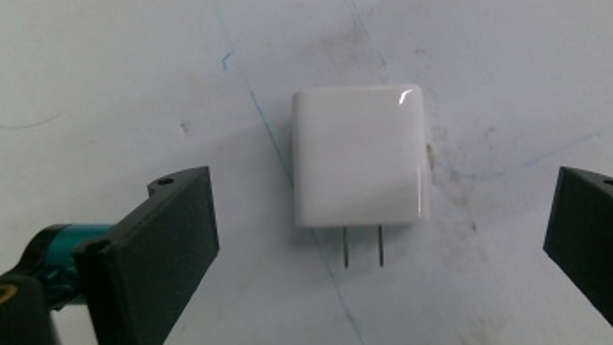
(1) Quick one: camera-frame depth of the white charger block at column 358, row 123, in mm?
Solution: 131 millimeters.
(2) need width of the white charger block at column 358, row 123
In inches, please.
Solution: 1.8 inches.
